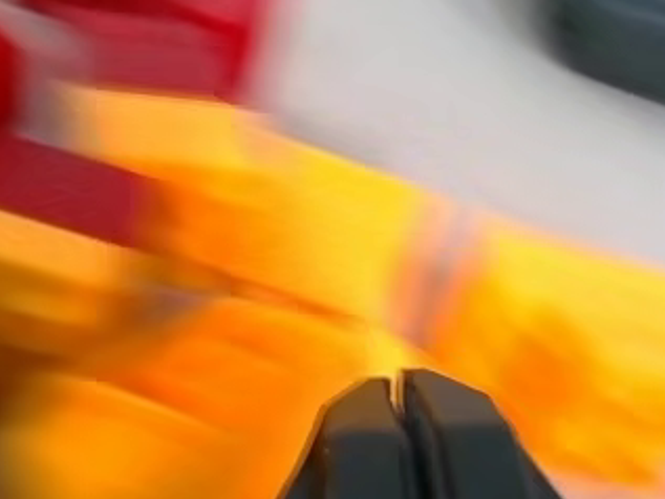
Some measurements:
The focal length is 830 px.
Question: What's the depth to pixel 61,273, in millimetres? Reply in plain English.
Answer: The range from the camera to pixel 61,273 is 125 millimetres.

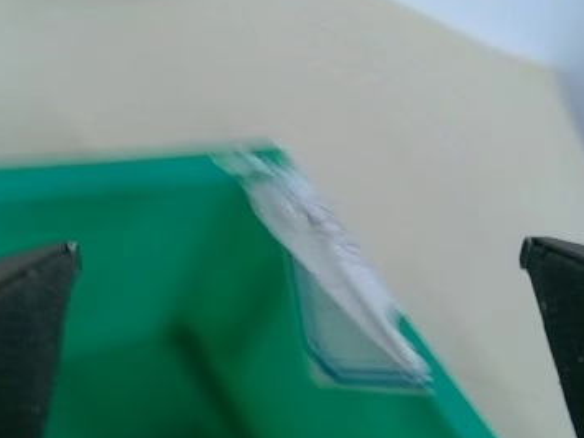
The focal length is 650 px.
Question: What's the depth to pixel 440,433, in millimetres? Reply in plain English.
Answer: The range from the camera to pixel 440,433 is 186 millimetres.

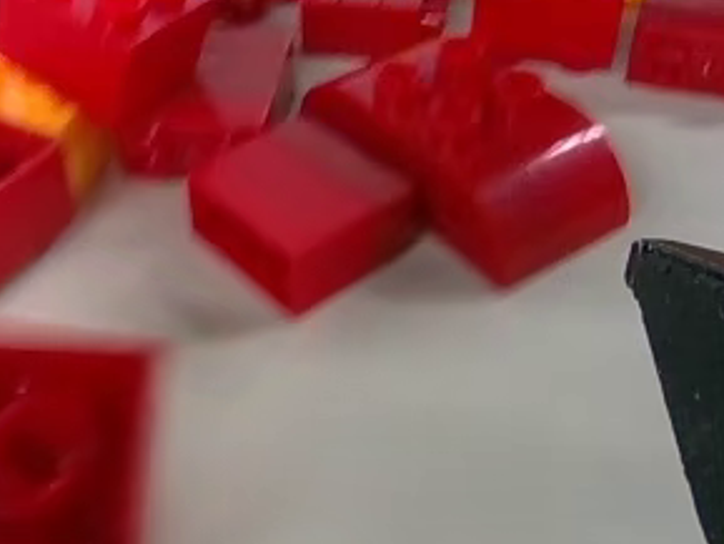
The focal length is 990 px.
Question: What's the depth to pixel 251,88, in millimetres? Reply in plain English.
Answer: The range from the camera to pixel 251,88 is 202 millimetres.

